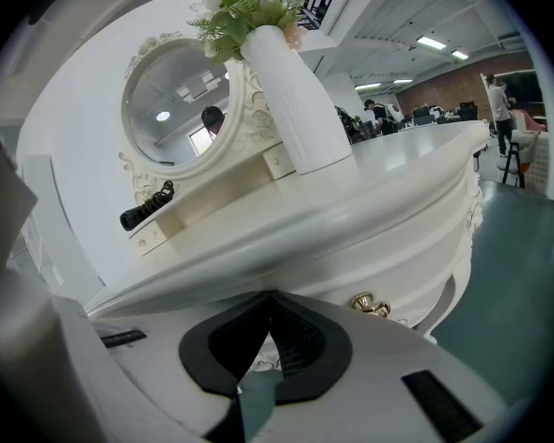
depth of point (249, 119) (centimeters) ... 38.2
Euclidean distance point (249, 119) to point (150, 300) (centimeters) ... 48.7
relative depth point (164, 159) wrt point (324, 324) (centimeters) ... 34.1
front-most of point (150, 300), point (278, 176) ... point (150, 300)
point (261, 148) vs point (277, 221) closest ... point (277, 221)
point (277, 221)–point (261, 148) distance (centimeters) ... 29.1
